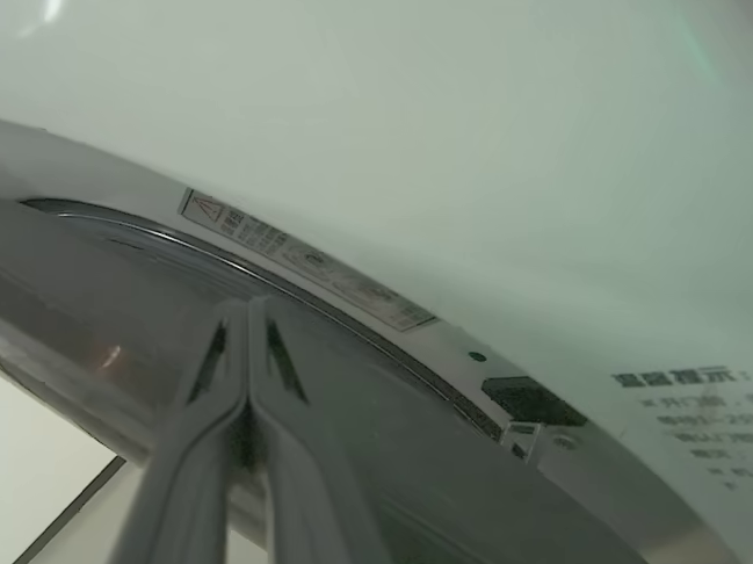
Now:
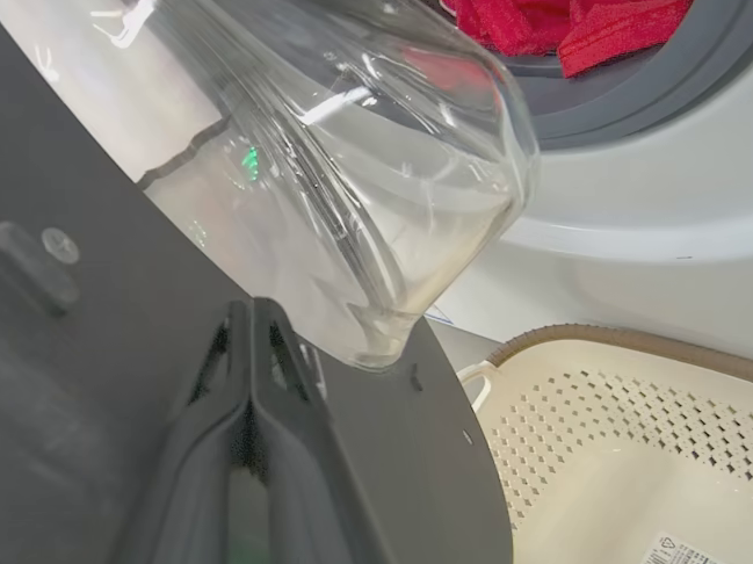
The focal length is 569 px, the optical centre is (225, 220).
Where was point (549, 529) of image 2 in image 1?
out of view
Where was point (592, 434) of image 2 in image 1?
out of view
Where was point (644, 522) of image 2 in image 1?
out of view
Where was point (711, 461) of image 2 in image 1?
out of view
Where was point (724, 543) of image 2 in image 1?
out of view
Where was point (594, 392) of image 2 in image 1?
out of view
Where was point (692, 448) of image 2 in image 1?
out of view
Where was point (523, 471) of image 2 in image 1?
out of view
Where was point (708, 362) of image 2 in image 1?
out of view
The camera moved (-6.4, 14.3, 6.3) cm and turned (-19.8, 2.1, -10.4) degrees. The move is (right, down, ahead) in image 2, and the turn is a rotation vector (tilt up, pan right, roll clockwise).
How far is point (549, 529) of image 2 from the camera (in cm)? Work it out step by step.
Match in image 1: out of view, so can't triangulate
Depth: about 46.1 cm
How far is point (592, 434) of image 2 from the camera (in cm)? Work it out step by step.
Match in image 1: out of view, so can't triangulate
Depth: about 47.5 cm
